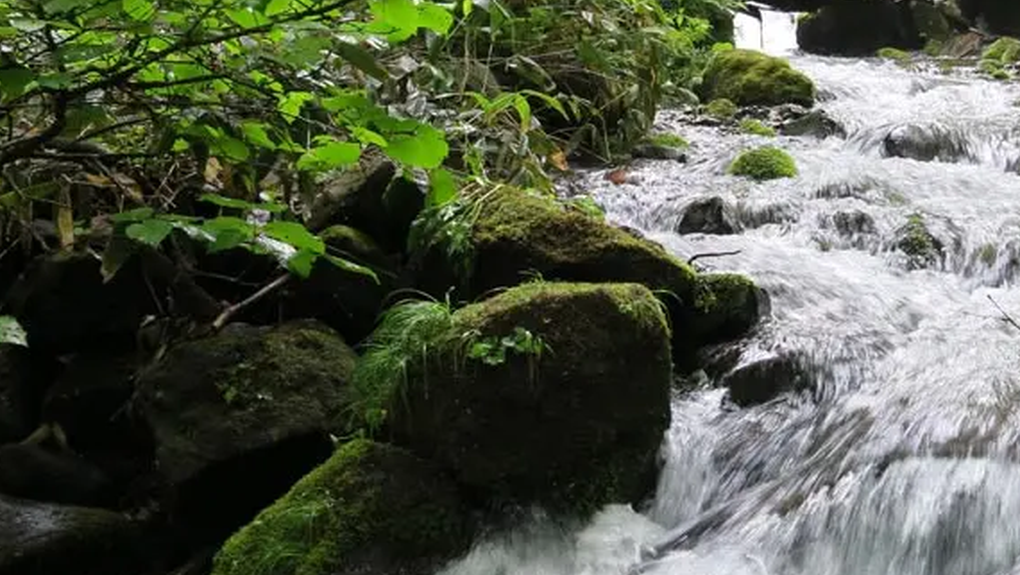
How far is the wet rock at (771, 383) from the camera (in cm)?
421.5
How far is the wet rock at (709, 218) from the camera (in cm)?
587.1
